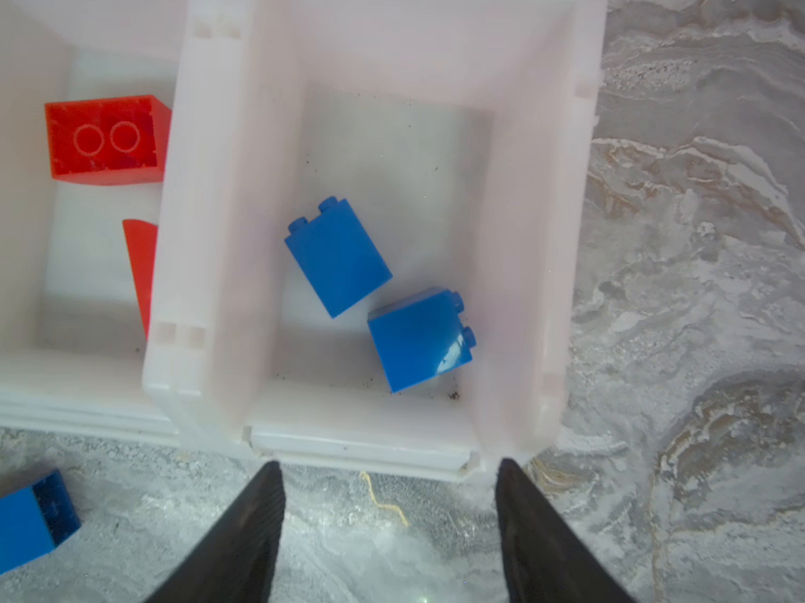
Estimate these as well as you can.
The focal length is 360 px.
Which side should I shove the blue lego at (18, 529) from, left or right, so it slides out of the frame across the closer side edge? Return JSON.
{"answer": "right"}
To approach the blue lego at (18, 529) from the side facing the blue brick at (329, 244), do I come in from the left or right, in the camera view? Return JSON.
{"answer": "right"}
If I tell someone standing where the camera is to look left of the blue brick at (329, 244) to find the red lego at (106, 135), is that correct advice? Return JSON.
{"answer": "yes"}
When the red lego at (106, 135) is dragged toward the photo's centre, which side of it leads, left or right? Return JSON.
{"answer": "right"}
